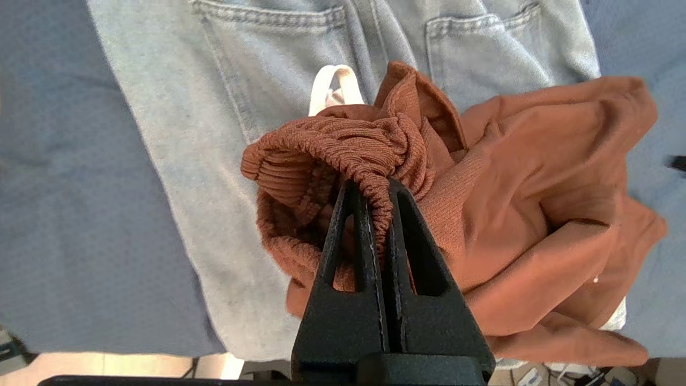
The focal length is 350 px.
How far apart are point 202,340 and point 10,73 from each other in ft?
0.888

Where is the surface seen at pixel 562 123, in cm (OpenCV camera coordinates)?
(19.6, -6.7, 31.1)

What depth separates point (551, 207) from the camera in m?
0.333

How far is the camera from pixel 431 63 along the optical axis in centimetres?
30.5

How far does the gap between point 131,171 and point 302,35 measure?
0.565 ft

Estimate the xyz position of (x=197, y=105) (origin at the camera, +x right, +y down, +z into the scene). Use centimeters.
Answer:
(-11.3, -7.1, 26.6)

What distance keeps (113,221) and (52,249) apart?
5.6 cm

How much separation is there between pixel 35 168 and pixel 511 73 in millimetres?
418

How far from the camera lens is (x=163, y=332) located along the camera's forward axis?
0.325 metres

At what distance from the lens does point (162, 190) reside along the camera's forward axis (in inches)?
11.13

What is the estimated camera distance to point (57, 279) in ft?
0.954

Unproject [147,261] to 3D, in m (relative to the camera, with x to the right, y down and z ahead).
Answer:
(-0.168, 0.054, 0.295)

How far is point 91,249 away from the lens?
285mm

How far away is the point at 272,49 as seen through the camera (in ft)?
0.780

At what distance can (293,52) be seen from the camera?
0.803 ft

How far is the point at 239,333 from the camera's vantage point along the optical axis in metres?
0.325

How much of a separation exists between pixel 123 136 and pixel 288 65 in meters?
0.143

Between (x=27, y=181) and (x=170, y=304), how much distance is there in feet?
0.492
